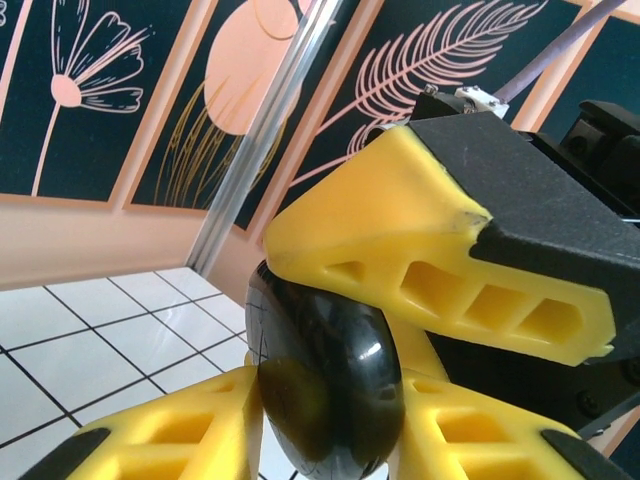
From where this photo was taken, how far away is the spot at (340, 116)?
approximately 0.758 m
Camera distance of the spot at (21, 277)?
approximately 0.513 m
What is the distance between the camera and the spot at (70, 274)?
approximately 0.579 m
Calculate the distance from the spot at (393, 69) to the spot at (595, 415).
approximately 0.724 m
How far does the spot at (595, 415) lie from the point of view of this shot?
approximately 0.095 m
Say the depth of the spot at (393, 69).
approximately 0.720 m
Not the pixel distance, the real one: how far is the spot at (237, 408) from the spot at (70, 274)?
approximately 0.619 m
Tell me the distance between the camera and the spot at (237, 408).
approximately 0.070 m
